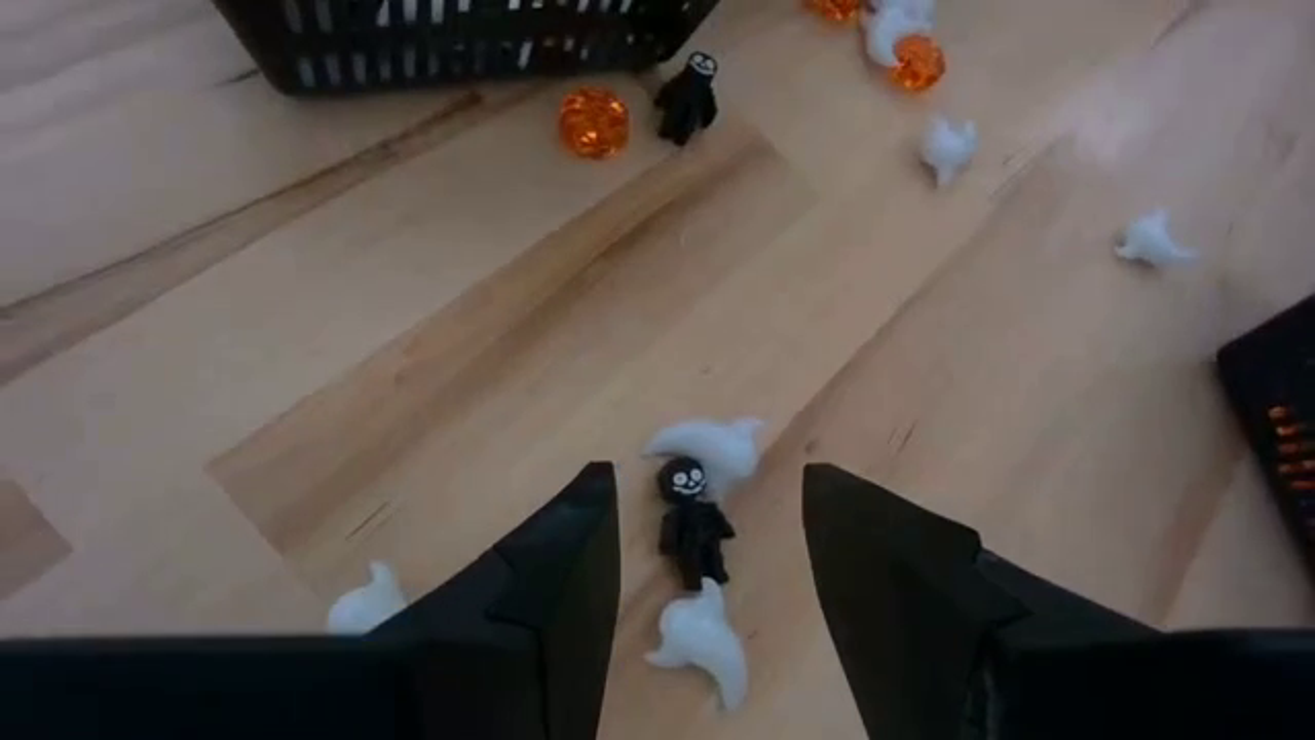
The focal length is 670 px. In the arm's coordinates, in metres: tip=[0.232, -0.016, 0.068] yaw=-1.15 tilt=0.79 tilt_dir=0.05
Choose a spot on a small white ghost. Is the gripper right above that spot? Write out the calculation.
Small white ghost: pixel (701, 640)
Spot straight below the gripper: (601, 546)
Error right in the image ≈ 0.026 m
Error up in the image ≈ -0.024 m
Image right, in the arm's axes = (cos(yaw), sin(yaw)) = (cos(-1.15), sin(-1.15)) = (0.408, -0.913)
Image up, in the arm's axes = (-sin(yaw), cos(yaw)) = (0.913, 0.408)
Move = error right × image right + error up × image up = 0.026 × (0.408, -0.913) + (-0.024) × (0.913, 0.408) = (-0.011, -0.034) m
Target = tip + move = (0.232, -0.016) + (-0.011, -0.034) = (0.221, -0.050) m
Distance to move = √((-0.011)² + (-0.034)²) = 0.036 m
Lined up (within 0.02 m)? 0.036 ≥ 0.02, so no
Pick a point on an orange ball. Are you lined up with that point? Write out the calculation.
Orange ball: pixel (590, 122)
Spot straight below the gripper: (601, 546)
Error right in the image ≈ -0.010 m
Error up in the image ≈ 0.132 m
Image right, in the arm's axes = (cos(yaw), sin(yaw)) = (cos(-1.15), sin(-1.15)) = (0.408, -0.913)
Image up, in the arm's axes = (-sin(yaw), cos(yaw)) = (0.913, 0.408)
Move = error right × image right + error up × image up = -0.010 × (0.408, -0.913) + 0.132 × (0.913, 0.408) = (0.116, 0.063) m
Target = tip + move = (0.232, -0.016) + (0.116, 0.063) = (0.348, 0.047) m
Distance to move = √(0.116² + 0.063²) = 0.132 m
Lined up (within 0.02 m)? 0.132 ≥ 0.02, so no
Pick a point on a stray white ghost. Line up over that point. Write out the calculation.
Stray white ghost: pixel (1147, 245)
Spot straight below the gripper: (601, 546)
Error right in the image ≈ 0.229 m
Error up in the image ≈ 0.131 m
Image right, in the arm's axes = (cos(yaw), sin(yaw)) = (cos(-1.15), sin(-1.15)) = (0.408, -0.913)
Image up, in the arm's axes = (-sin(yaw), cos(yaw)) = (0.913, 0.408)
Move = error right × image right + error up × image up = 0.229 × (0.408, -0.913) + 0.131 × (0.913, 0.408) = (0.213, -0.156) m
Target = tip + move = (0.232, -0.016) + (0.213, -0.156) = (0.445, -0.172) m
Distance to move = √(0.213² + (-0.156)²) = 0.264 m
Already lined up (within 0.02 m)? 0.264 ≥ 0.02, so no
